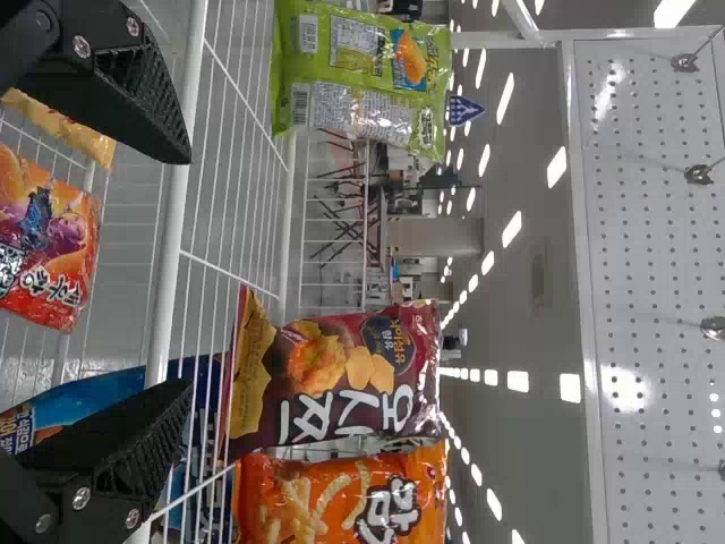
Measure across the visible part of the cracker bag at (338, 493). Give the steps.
Physical size ≈ 21.3 cm
Edge pixels: (235, 493), (444, 493)
Apparent size = 444 - 235 = 209 px
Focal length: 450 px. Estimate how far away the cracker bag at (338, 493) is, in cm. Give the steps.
Depth = focal length * physical size / apparent size = 450 * 21.3 / 209 = 45.9 cm
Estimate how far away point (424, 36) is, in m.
0.543
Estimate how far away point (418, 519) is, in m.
0.440
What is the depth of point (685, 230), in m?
0.502
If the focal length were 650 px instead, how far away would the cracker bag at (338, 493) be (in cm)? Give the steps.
Depth = focal length * physical size / apparent size = 650 * 21.3 / 209 = 66.2 cm
